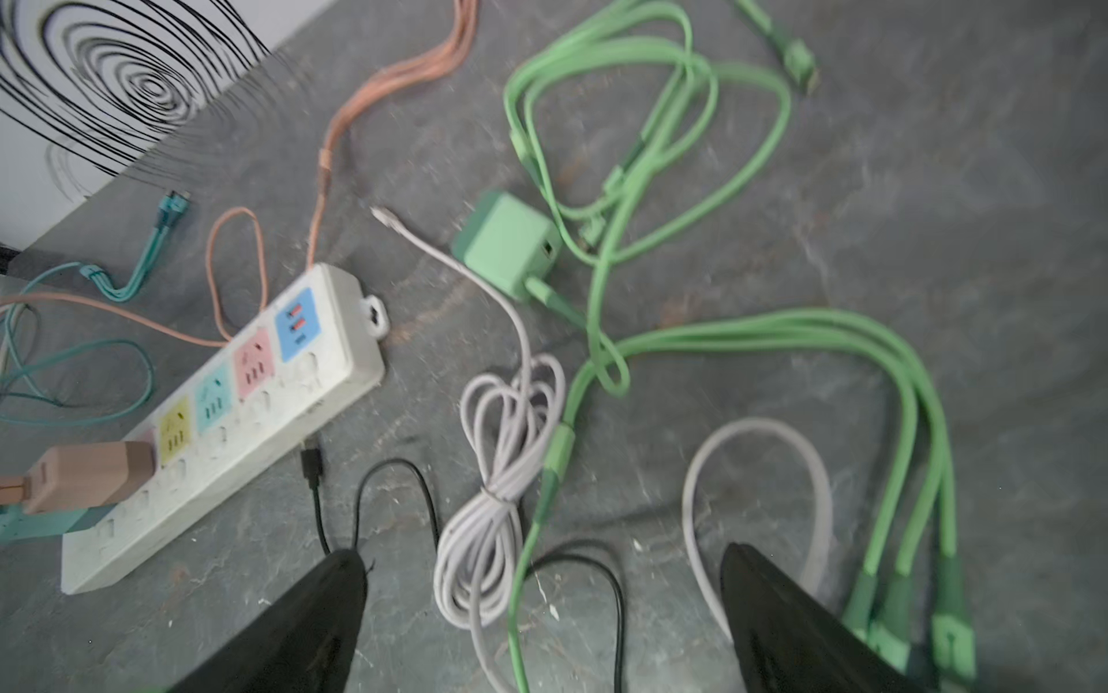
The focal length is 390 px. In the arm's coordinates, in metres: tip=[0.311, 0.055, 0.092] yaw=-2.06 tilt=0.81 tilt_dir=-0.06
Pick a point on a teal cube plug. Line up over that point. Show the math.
Teal cube plug: pixel (509, 239)
Where the gripper would land: (622, 516)
Offset right in the picture: about -0.044 m
Offset up in the picture: about 0.121 m
Picture right, in the arm's axes = (cos(yaw), sin(yaw)) = (cos(-2.06), sin(-2.06)) = (-0.470, -0.883)
Picture up, in the arm's axes = (-sin(yaw), cos(yaw)) = (0.883, -0.470)
Move = offset right * picture right + offset up * picture up = -0.044 * (-0.470, -0.883) + 0.121 * (0.883, -0.470) = (0.128, -0.018) m
Goal = tip + move = (0.311, 0.055) + (0.128, -0.018) = (0.439, 0.037) m
Length of the move = sqrt(0.128^2 + (-0.018)^2) = 0.129 m
Lined up before moving (within 0.02 m)? 0.129 >= 0.02, so no
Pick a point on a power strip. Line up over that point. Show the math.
Power strip: pixel (302, 362)
Where the gripper would land: (622, 516)
Offset right in the picture: about -0.180 m
Offset up in the picture: about 0.073 m
Picture right, in the arm's axes = (cos(yaw), sin(yaw)) = (cos(-2.06), sin(-2.06)) = (-0.470, -0.883)
Picture up, in the arm's axes = (-sin(yaw), cos(yaw)) = (0.883, -0.470)
Move = offset right * picture right + offset up * picture up = -0.180 * (-0.470, -0.883) + 0.073 * (0.883, -0.470) = (0.149, 0.125) m
Goal = tip + move = (0.311, 0.055) + (0.149, 0.125) = (0.460, 0.180) m
Length of the move = sqrt(0.149^2 + 0.125^2) = 0.194 m
Lined up before moving (within 0.02 m)? 0.194 >= 0.02, so no
